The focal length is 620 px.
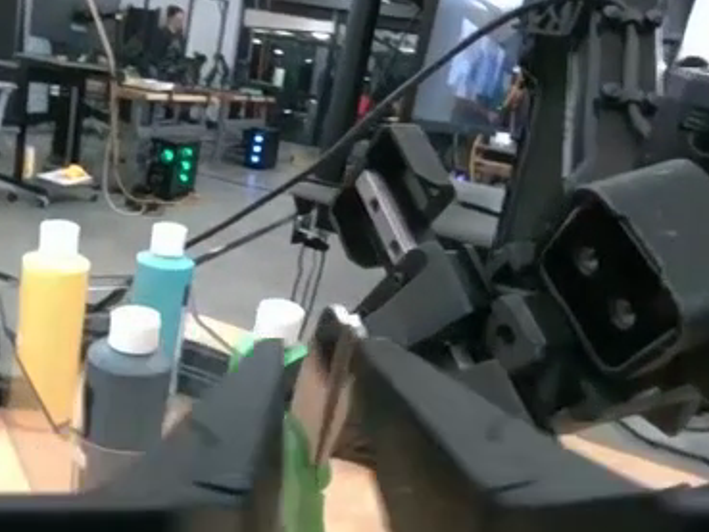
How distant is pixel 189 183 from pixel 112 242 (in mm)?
1311

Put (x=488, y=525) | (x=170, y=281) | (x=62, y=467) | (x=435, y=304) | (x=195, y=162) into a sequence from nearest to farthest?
(x=488, y=525)
(x=435, y=304)
(x=62, y=467)
(x=170, y=281)
(x=195, y=162)

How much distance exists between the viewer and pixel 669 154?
0.237 metres

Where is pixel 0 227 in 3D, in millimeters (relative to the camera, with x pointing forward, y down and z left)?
(3336, -220, 2048)

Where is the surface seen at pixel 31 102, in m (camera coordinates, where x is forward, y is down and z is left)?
(3.808, -1.081, 2.130)

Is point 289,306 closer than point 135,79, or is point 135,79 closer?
point 289,306

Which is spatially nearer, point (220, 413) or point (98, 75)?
point (220, 413)

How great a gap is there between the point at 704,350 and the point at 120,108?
453.3cm

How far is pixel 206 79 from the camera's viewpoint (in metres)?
5.142

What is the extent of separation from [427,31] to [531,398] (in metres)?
0.696

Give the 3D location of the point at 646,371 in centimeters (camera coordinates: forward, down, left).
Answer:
(18.9, 3.0, -8.1)

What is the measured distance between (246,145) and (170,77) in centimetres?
99.5

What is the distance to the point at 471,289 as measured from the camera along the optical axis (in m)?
0.215

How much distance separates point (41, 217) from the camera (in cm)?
365.6

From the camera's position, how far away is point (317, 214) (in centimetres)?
99.6

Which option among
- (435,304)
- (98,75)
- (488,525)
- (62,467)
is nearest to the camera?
(488,525)

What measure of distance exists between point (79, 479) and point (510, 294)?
256 millimetres

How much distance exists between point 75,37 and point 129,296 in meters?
4.131

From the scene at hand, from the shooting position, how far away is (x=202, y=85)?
5009mm

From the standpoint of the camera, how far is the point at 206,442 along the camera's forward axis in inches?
2.63

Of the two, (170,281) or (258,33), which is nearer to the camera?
(170,281)

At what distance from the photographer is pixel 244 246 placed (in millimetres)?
3945

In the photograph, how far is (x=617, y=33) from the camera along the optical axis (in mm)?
375
